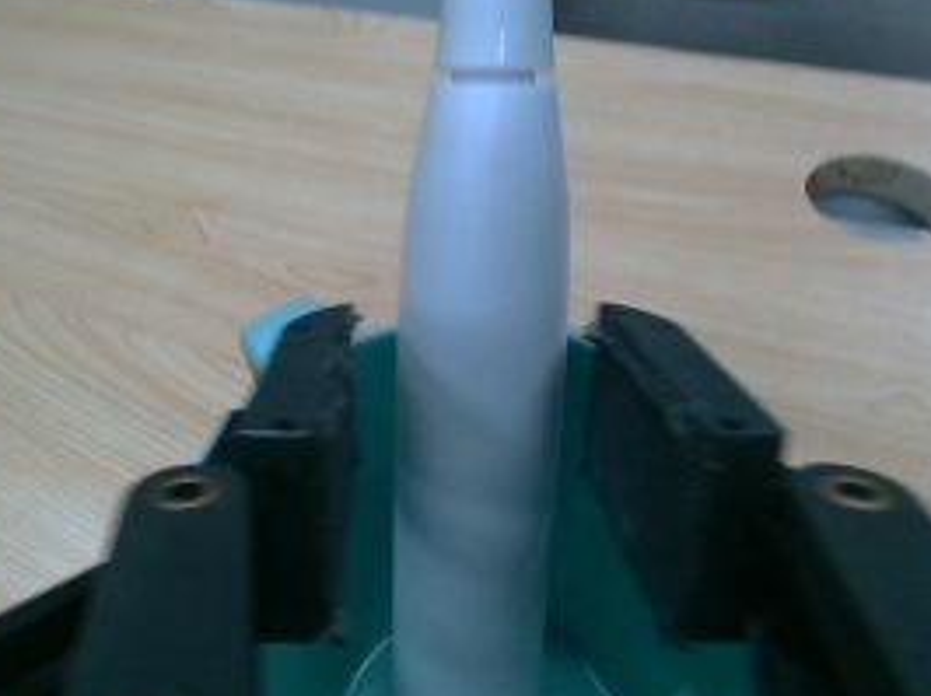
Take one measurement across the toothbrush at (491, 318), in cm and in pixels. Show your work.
Physical size ≈ 2.0 cm
Edges: (400, 315), (564, 321)
Apparent size = sqrt((564 - 400)^2 + (321 - 315)^2) = 164 px
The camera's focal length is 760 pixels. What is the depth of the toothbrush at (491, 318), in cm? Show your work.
Distance = focal length * physical size / apparent size = 760 * 2.0 / 164 = 9.3 cm
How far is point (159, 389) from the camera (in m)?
0.249
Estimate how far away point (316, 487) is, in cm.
7.3
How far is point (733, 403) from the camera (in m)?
0.074
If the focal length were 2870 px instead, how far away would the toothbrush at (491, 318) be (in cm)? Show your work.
Distance = focal length * physical size / apparent size = 2870 * 2.0 / 164 = 35.0 cm
